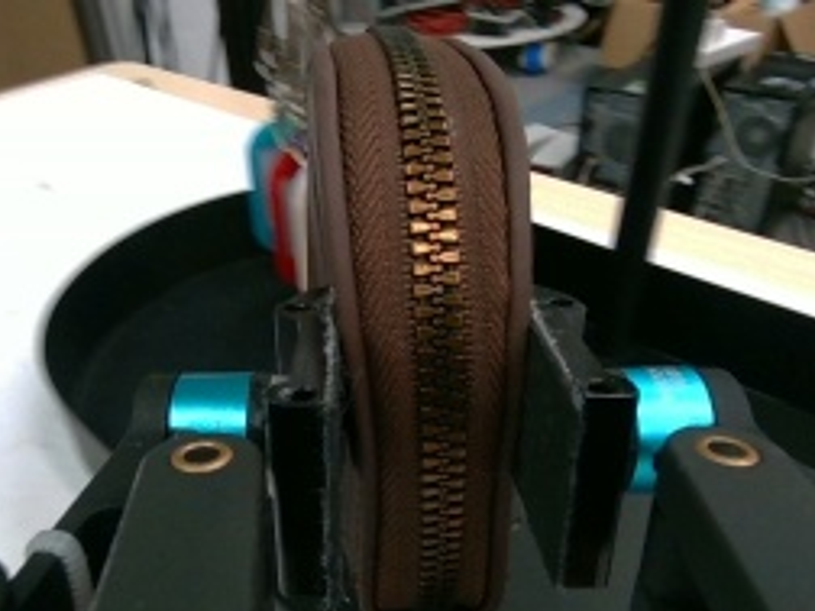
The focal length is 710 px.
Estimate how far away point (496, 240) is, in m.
0.10
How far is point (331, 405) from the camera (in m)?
0.09
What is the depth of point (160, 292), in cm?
26.5
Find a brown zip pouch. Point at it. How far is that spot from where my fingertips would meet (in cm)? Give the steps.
Where the fingertips would meet: at (423, 428), depth ≈ 11.2 cm
Brown zip pouch: at (418, 137), depth ≈ 9.3 cm
Ahead = object depth − fingertip depth = 9.3 − 11.2 = -1.9 cm
Right of the fingertips ≈ -0.2 cm
Down from the fingertips ≈ -4.0 cm
Distance = √(ahead² + right² + down²) = √((-1.9)² + (-0.2)² + (-4.0)²) = 4.4 cm
